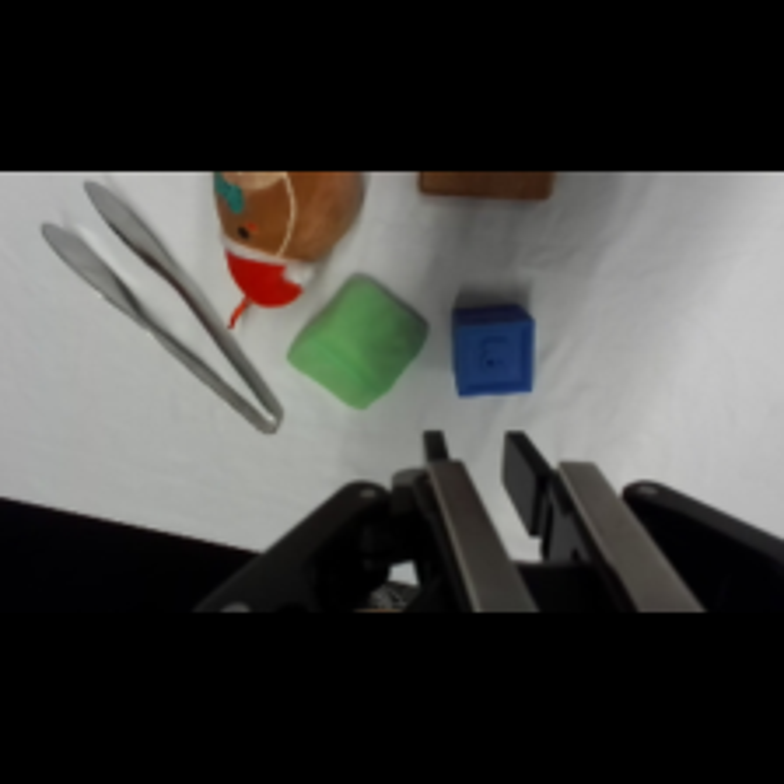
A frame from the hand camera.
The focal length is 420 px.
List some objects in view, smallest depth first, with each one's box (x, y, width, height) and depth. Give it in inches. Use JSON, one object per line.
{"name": "brown plush toy", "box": [214, 172, 146, 157], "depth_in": 10.5}
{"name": "blue block", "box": [452, 304, 84, 92], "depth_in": 12.2}
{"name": "green block", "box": [287, 276, 140, 134], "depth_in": 12.8}
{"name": "metal tongs", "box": [42, 182, 242, 252], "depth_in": 13.0}

